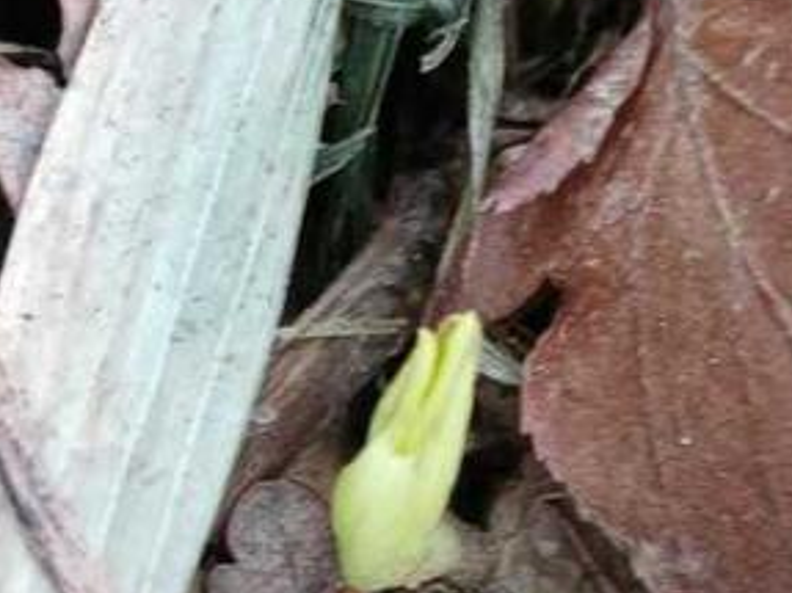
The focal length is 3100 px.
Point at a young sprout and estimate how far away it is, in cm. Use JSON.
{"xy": [409, 464], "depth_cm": 26.2}
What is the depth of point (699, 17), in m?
0.271
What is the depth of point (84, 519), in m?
0.262
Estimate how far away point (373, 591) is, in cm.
27.5
